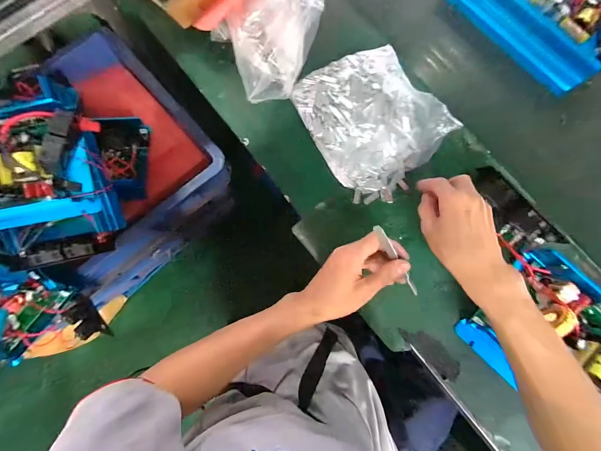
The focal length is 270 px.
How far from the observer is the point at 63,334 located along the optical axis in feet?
1.64

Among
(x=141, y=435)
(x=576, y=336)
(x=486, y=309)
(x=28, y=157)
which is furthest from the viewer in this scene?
(x=28, y=157)

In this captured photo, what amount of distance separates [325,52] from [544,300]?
0.53 m

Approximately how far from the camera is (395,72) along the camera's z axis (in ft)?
1.36

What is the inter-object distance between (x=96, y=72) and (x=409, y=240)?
746 millimetres

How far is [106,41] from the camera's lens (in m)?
0.59

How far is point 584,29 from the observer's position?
404 millimetres

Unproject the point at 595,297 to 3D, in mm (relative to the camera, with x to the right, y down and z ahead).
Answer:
(363, 88, 334)

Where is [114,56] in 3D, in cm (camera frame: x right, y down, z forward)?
(-41.7, -38.1, 61.5)

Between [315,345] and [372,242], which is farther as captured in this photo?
[315,345]

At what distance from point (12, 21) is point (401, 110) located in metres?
0.68

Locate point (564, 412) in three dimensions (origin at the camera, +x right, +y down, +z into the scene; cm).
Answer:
(23.3, 16.5, 24.0)

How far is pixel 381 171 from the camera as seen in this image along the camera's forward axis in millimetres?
403

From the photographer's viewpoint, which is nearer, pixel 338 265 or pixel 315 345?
pixel 338 265

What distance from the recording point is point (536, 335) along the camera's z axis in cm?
25.6

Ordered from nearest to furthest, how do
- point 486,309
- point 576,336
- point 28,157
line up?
point 486,309, point 576,336, point 28,157

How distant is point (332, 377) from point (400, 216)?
270 mm

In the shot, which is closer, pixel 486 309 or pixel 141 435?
pixel 141 435

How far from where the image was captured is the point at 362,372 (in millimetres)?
445

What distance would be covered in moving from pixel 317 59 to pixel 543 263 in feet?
1.64

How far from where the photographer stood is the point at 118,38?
0.60 m

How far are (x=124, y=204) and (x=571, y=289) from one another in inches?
28.09

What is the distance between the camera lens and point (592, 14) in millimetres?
397
